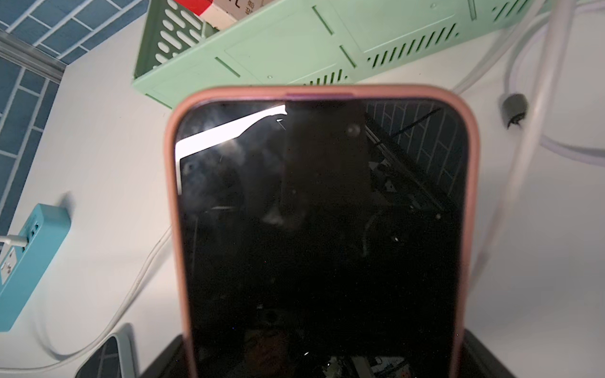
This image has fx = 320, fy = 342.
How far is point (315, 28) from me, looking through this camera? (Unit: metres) 0.199
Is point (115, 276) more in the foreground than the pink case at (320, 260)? No
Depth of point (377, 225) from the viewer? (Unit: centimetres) 7.7
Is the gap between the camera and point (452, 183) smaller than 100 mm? Yes
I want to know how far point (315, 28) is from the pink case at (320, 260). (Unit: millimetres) 164
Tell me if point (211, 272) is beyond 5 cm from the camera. Yes
